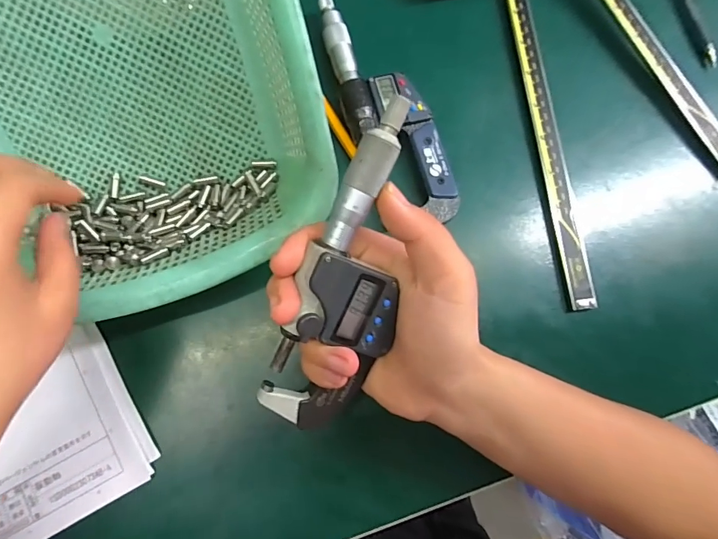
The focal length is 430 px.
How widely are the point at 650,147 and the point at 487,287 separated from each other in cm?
15.6

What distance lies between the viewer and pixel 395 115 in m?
0.19

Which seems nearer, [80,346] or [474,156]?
[80,346]

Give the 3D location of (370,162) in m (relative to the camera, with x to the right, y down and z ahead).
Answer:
(0.005, -0.047, 0.192)

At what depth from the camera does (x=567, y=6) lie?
329 millimetres

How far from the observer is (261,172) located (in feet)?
0.94

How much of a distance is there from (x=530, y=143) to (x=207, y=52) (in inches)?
8.99

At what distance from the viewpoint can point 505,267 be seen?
0.30 meters

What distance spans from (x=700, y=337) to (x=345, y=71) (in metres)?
0.30

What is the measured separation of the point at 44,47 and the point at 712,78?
1.521ft

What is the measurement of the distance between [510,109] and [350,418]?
0.25 m

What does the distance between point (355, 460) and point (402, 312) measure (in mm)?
125

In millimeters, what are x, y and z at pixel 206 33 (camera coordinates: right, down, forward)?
(-96, -149, 263)

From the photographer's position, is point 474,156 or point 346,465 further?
point 474,156

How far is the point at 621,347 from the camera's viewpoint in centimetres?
30.2

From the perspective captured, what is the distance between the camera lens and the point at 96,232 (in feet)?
0.85

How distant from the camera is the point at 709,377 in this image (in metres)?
0.30

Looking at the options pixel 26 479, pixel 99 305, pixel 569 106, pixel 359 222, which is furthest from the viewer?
pixel 569 106

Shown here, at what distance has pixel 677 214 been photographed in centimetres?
31.8

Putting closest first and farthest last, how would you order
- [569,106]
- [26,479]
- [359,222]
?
1. [359,222]
2. [26,479]
3. [569,106]

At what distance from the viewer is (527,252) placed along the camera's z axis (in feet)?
1.00

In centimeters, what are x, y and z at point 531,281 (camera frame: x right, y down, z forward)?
(11.6, 0.8, 30.4)

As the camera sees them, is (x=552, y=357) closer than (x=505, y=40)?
Yes
